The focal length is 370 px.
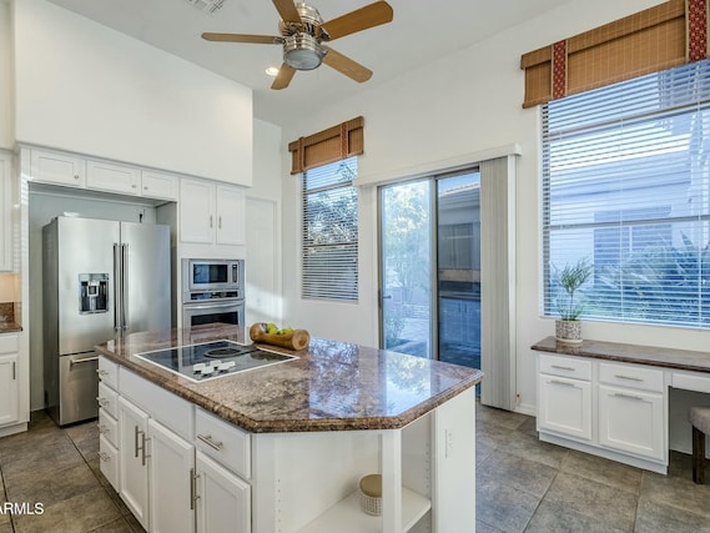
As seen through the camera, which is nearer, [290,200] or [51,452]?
[51,452]

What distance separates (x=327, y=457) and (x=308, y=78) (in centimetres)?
402

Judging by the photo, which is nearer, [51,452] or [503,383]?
[51,452]

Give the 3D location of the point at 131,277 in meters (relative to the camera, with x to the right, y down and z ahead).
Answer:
(-2.06, 0.10, 3.42)

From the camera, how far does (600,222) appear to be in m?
2.98

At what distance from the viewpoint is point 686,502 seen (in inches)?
80.4

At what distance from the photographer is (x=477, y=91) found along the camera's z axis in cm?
361

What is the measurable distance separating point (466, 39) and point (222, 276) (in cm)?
347

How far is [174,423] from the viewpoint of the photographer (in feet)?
4.97

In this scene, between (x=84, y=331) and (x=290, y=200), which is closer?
(x=84, y=331)

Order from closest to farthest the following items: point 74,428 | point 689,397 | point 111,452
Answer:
point 111,452 < point 689,397 < point 74,428

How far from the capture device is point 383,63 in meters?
3.94

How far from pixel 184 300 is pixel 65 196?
1.49 metres

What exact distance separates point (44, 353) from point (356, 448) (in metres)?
3.52

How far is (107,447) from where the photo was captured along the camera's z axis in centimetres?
212

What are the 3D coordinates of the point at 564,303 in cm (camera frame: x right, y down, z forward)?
(177, 32, 315)

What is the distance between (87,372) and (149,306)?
718mm

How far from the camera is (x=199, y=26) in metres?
3.33

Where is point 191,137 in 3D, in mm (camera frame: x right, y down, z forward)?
(-1716, -1348, 3902)

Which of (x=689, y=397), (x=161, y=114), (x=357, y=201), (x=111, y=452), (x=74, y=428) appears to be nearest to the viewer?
(x=111, y=452)

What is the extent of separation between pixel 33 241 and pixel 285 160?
3.17 metres

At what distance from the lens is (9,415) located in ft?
9.55

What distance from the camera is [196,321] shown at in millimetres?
3987
